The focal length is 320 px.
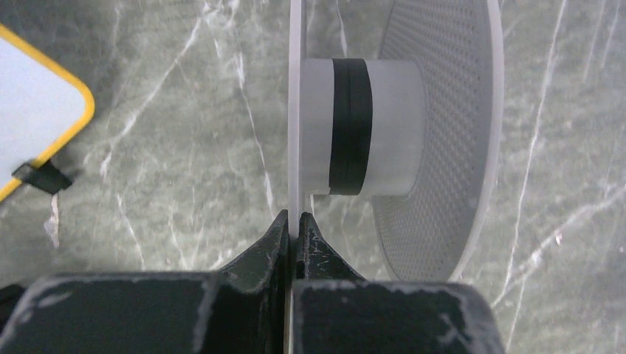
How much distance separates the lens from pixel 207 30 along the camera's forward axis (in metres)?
0.285

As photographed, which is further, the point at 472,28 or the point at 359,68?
the point at 359,68

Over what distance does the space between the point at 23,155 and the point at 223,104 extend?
6.08 inches

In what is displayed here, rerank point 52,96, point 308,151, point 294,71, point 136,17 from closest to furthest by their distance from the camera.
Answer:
1. point 294,71
2. point 308,151
3. point 52,96
4. point 136,17

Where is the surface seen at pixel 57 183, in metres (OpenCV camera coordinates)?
(-0.209, 0.003, 0.259)

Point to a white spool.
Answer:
[443,110]

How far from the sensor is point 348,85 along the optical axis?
6.15 inches

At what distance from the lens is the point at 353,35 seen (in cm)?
30.1

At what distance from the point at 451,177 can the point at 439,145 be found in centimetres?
1.7

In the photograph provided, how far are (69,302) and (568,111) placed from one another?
42.6 cm

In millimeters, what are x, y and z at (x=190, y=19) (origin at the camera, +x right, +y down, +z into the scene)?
(-109, -143, 283)

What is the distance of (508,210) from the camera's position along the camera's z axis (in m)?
0.325

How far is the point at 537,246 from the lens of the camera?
330mm

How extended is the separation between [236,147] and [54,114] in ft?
0.447

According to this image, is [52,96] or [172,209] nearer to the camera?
[52,96]

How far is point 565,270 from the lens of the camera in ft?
1.097

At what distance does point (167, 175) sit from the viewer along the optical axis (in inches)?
11.18

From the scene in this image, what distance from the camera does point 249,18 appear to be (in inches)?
11.37
